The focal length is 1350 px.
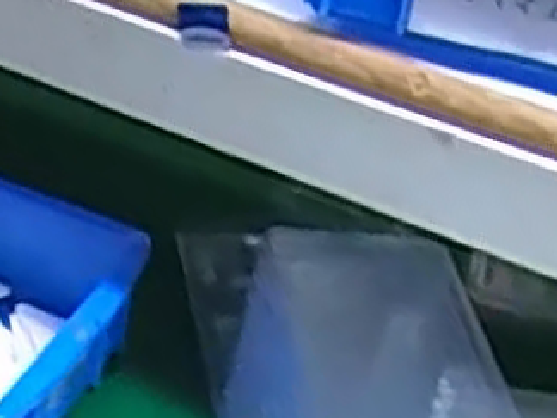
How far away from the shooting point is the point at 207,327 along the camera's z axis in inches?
25.25

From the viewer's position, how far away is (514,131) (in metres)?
0.409

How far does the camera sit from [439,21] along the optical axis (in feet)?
1.293

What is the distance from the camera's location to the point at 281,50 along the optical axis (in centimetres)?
41.9

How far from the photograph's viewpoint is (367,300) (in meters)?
0.532

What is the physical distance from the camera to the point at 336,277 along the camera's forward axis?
540 mm

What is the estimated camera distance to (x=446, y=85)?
40.5 cm

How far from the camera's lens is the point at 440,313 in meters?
0.508
